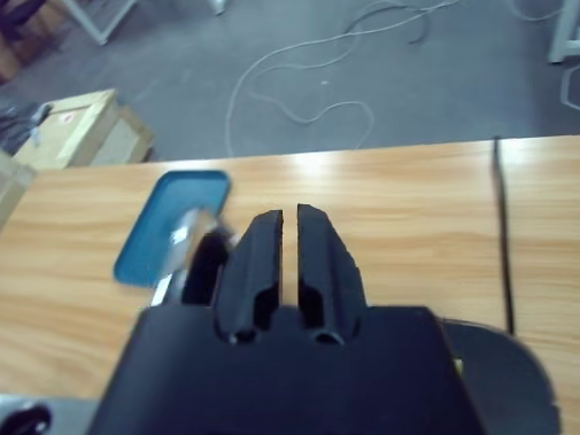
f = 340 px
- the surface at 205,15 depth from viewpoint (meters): 2.8
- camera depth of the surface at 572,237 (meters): 0.4
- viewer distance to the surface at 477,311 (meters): 0.4
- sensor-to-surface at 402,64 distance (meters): 1.8
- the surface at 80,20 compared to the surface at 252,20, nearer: surface at 252,20
